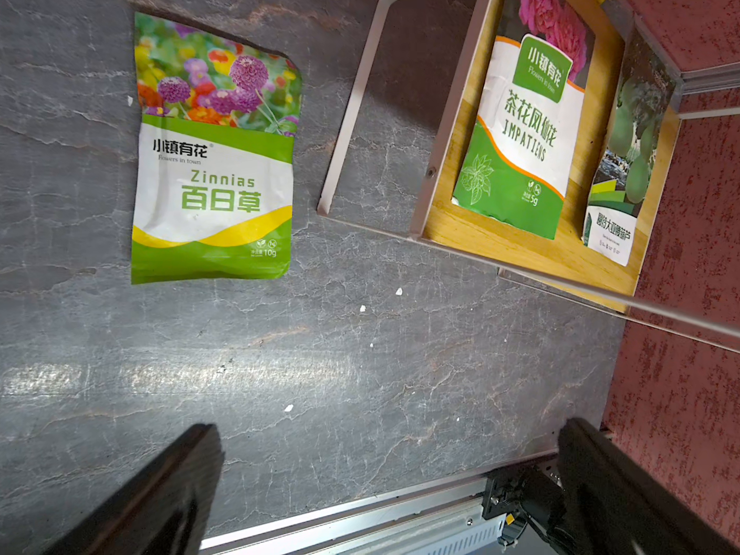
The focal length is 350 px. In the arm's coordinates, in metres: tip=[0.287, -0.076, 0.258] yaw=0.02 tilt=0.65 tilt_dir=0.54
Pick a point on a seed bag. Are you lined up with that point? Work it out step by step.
Seed bag: at (218, 90)
Spot straight below the gripper: (229, 261)
Gap right in the picture ~ 0.002 m
Gap up in the picture ~ 0.126 m
Picture right, in the arm's axes = (cos(yaw), sin(yaw)) = (cos(0.02), sin(0.02)) = (1.000, 0.020)
Picture up, in the arm's axes = (-sin(yaw), cos(yaw)) = (-0.020, 1.000)
Move = gap right * picture right + gap up * picture up = 0.002 * (1.000, 0.020) + 0.126 * (-0.020, 1.000) = (-0.001, 0.126) m
New position = tip + move = (0.287, -0.076) + (-0.001, 0.126) = (0.286, 0.050) m
Length of the move = sqrt((-0.001)**2 + 0.126**2) = 0.126 m
Lined up (within 0.02 m)? 0.126 >= 0.02, so no
